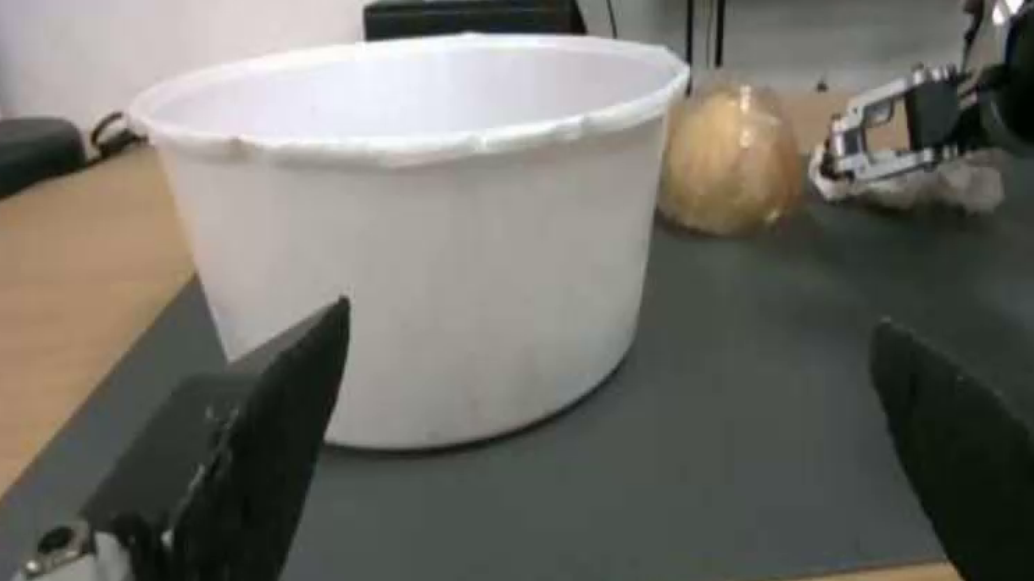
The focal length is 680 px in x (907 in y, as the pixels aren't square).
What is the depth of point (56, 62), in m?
0.731
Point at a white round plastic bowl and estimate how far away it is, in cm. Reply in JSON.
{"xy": [460, 184], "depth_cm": 19.9}
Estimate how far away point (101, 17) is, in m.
0.721
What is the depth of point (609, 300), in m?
0.257
